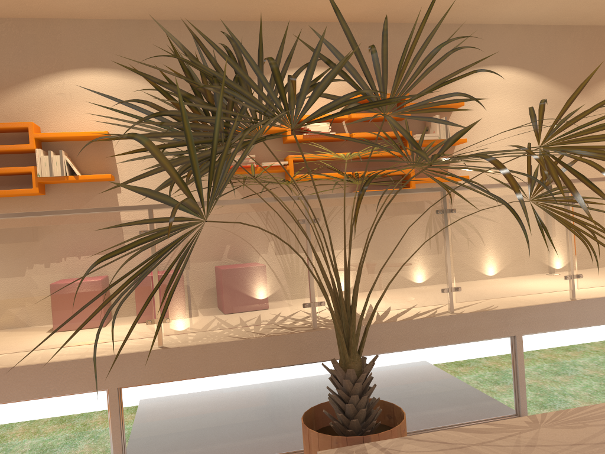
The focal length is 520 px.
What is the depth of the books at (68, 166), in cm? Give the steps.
Opposite edges: (67, 156), (68, 175)
Real span ≈ 16.6 cm
Span in the image = √((68 − 67)² + (175 − 156)²) = 19 px
Depth = focal length × real span ÷ span in the image = 520 × 16.6 ÷ 19 = 454.3 cm
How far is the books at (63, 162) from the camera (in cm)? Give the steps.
Opposite edges: (62, 150), (64, 176)
Real span ≈ 21.7 cm
Span in the image = √((64 − 62)² + (176 − 150)²) = 26 px
Depth = focal length × real span ÷ span in the image = 520 × 21.7 ÷ 26 = 434.0 cm
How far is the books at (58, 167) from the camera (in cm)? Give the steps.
Opposite edges: (58, 155), (57, 176)
Real span ≈ 17.8 cm
Span in the image = √((58 − 57)² + (176 − 155)²) = 21 px
Depth = focal length × real span ÷ span in the image = 520 × 17.8 ÷ 21 = 440.8 cm
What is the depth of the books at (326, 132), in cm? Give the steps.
Opposite edges: (303, 130), (330, 131)
Real span ≈ 25.2 cm
Span in the image = √((330 − 303)² + (131 − 130)²) = 27 px
Depth = focal length × real span ÷ span in the image = 520 × 25.2 ÷ 27 = 485.3 cm
